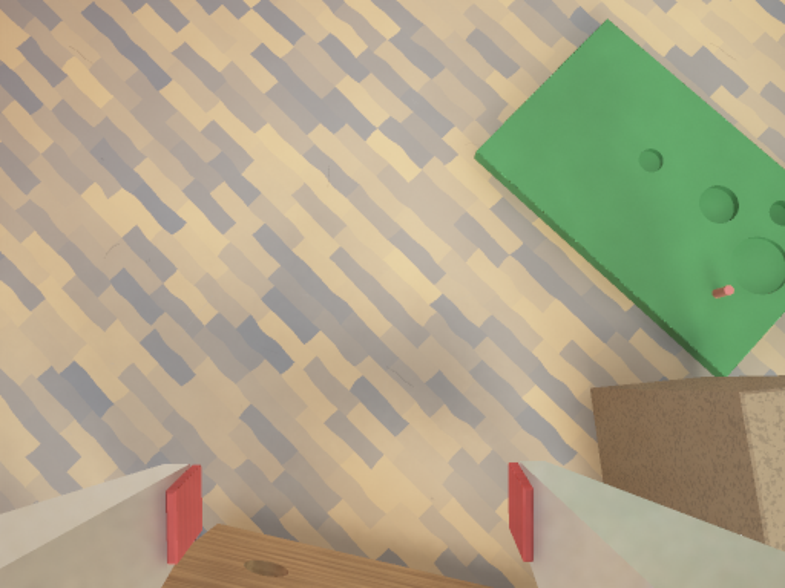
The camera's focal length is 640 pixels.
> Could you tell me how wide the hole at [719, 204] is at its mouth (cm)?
2 cm
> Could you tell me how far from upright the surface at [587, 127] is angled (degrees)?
90°
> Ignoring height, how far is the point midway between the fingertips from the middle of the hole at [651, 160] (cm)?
19 cm
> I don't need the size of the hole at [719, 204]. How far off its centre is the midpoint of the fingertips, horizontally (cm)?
20 cm
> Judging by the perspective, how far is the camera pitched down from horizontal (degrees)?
82°
